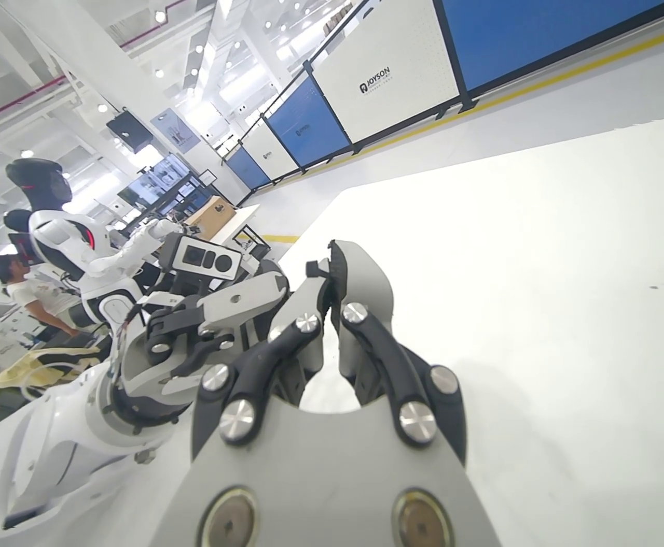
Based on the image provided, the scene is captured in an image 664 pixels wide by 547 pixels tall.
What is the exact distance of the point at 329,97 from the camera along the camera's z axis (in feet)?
9.206

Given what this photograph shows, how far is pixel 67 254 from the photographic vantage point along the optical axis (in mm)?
1155

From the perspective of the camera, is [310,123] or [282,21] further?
[282,21]

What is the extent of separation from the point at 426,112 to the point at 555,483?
112.40 inches

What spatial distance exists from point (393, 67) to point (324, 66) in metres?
0.826

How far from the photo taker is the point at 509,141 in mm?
1445

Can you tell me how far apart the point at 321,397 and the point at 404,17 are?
276.2cm

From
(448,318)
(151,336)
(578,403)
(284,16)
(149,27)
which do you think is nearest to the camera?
(151,336)

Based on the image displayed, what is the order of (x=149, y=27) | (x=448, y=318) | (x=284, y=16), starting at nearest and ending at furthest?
(x=448, y=318), (x=149, y=27), (x=284, y=16)

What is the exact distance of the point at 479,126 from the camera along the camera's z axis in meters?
1.741

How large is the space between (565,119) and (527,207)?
1.606 meters

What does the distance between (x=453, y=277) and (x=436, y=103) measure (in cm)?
263.0

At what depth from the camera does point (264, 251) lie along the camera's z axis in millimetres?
2330

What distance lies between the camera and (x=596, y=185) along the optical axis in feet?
0.798

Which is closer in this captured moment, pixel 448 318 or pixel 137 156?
pixel 448 318

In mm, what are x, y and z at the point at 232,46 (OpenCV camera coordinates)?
(-1985, -4116, 4400)

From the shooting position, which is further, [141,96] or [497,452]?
[141,96]

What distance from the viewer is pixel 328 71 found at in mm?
2594

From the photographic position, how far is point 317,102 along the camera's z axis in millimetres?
2934

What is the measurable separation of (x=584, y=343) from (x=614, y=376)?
0.079ft

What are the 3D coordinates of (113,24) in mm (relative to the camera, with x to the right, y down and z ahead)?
(-3218, -3421, 3253)

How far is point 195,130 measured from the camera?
4.587 meters

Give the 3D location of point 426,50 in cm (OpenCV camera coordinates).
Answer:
(75.9, -180.5, 198.4)
